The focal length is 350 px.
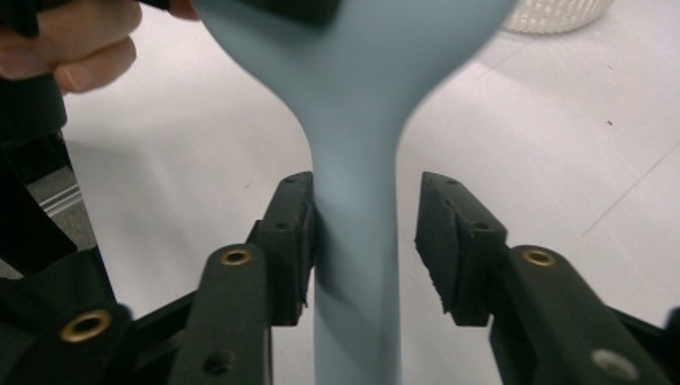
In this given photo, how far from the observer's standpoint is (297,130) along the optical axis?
251mm

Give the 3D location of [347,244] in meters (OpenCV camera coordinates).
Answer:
(0.002, 0.013, 0.089)

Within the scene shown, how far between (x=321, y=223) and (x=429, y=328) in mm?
98

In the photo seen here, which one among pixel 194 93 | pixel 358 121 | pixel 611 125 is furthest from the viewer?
pixel 194 93

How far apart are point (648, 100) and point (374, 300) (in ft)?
0.811

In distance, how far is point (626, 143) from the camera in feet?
0.672

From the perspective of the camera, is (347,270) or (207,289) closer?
(207,289)

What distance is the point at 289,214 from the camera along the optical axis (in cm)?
8.2

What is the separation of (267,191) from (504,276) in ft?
0.561

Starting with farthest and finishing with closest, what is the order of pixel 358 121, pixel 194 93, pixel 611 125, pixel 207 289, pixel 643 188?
pixel 194 93 → pixel 611 125 → pixel 643 188 → pixel 358 121 → pixel 207 289

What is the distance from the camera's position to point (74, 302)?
296mm

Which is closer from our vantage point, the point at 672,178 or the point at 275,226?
the point at 275,226

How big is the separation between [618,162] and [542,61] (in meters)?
0.101

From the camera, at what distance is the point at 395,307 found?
91mm

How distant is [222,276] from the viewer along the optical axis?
6.4cm

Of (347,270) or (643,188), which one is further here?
(643,188)

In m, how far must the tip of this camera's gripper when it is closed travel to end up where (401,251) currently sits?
0.080

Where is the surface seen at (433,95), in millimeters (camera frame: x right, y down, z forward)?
(69, -70, 253)

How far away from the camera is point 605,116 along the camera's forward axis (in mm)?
219

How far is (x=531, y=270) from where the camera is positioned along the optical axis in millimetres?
66

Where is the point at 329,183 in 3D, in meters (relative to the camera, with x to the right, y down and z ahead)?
(-0.003, -0.002, 0.091)

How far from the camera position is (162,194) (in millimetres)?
231

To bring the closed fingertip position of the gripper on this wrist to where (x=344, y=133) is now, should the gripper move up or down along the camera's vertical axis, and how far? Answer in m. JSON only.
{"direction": "up", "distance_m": 0.021}

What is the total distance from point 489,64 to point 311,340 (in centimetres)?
23.3

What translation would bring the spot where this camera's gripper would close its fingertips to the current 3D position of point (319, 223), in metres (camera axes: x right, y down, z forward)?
(-0.014, 0.002, -0.019)

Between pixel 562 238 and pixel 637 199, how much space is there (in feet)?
0.160

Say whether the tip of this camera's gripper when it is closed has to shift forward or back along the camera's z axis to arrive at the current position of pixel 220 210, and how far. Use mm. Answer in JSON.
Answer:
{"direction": "forward", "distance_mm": 104}
